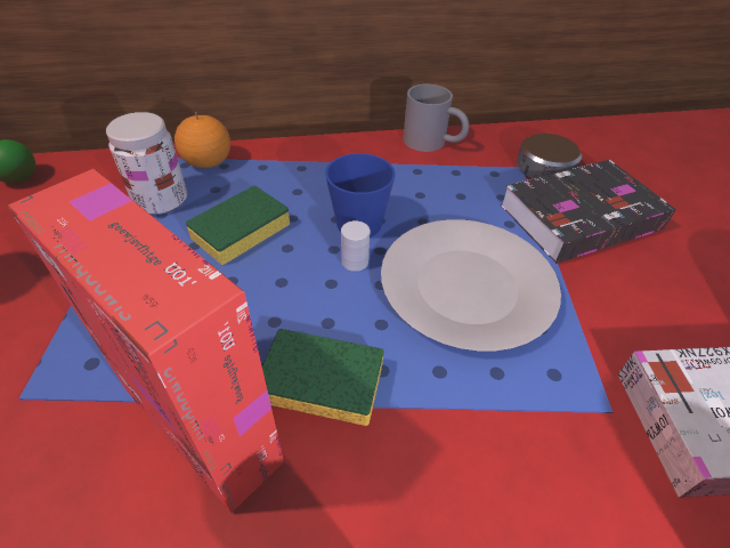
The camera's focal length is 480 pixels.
What's the distance from my viewpoint to the mug at (430,118)? Round it. Say it as you would aloud.
=> Seventy centimetres.
From the camera, how far is the box at (161,328)? Round it. Say it as you would aloud.
=> Twenty-three centimetres.
How far are the cylinder at (355,246) and point (105,241) from each other? Round it. Say it as you would aloud.
=> Twenty-nine centimetres.
What distance is there between the mug at (430,118) and the sponge at (323,376)? Round it. Say it as you would aloud.
=> Forty-four centimetres.
Please tell me the depth of the sponge at (323,376) as seen from the camera. Round it. Say it as you would aloud.
=> Forty-three centimetres.
Out of point (507,220) and the cylinder at (355,246), which one is the farther away?
=> Point (507,220).
Depth to point (105,241), please. Round it. Say it as you would aloud.
=> Twenty-seven centimetres.
how far between point (460,380) and the box at (161,328)
Round it. Say it as you would aloud.
=> Thirty-one centimetres.
